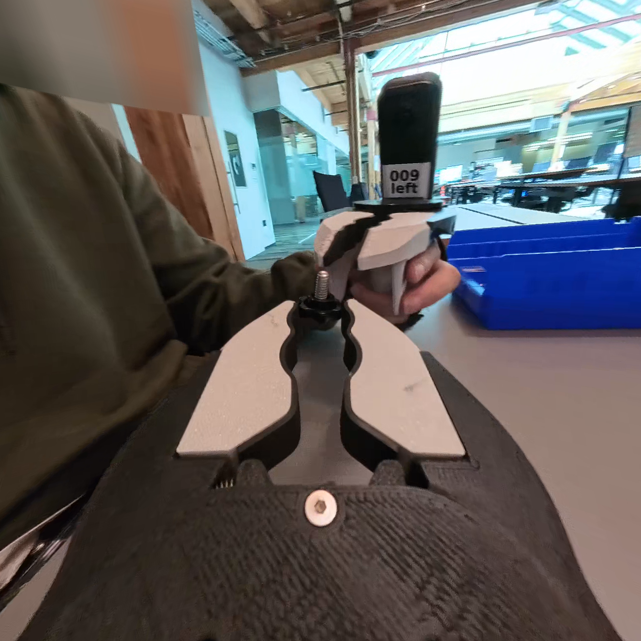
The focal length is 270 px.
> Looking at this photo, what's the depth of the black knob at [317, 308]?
around 5.1 in
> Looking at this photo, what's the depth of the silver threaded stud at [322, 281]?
around 5.0 in
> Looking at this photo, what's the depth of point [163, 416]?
around 2.8 in
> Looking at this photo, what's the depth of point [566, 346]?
around 12.3 in
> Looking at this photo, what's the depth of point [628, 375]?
around 10.2 in
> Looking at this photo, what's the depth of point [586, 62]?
around 172.2 in
